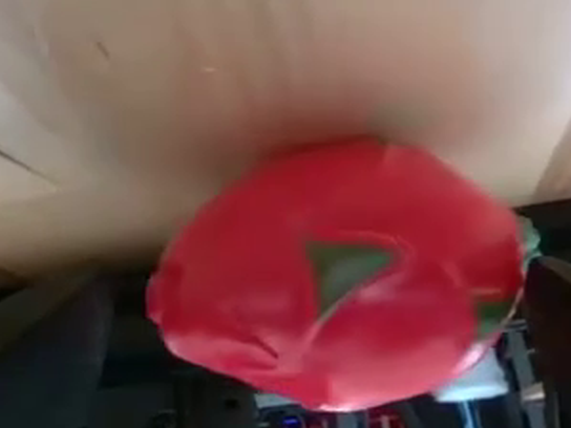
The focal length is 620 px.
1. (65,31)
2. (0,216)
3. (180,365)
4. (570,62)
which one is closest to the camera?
(65,31)

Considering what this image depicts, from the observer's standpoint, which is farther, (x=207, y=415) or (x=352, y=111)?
(x=207, y=415)

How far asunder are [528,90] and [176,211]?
0.08m

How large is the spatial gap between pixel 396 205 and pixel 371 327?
20 mm

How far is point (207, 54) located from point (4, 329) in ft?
0.15

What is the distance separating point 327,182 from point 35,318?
1.94 inches

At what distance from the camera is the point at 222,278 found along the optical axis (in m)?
0.10

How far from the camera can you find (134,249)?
0.537 feet

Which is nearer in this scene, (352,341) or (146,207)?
(352,341)

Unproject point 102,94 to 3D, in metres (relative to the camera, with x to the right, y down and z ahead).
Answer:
(-0.029, -0.019, 0.097)

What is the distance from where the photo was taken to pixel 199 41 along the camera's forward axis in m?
0.09

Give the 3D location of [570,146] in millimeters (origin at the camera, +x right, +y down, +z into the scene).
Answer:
(63, -15, 137)

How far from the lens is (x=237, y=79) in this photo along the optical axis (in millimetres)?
98

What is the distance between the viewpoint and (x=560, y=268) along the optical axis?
10.1 centimetres

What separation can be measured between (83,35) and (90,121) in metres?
0.02

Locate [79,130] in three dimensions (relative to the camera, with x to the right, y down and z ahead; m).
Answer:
(-0.036, -0.015, 0.106)

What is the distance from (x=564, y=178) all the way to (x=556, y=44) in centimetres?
6.3

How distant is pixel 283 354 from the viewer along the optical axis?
9.6 centimetres

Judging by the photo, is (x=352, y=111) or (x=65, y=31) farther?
(x=352, y=111)

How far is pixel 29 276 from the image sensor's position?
0.566ft

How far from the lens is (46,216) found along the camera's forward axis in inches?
5.42

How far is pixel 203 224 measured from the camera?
106 mm

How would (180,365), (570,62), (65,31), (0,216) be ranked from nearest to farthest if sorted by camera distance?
(65,31)
(570,62)
(0,216)
(180,365)
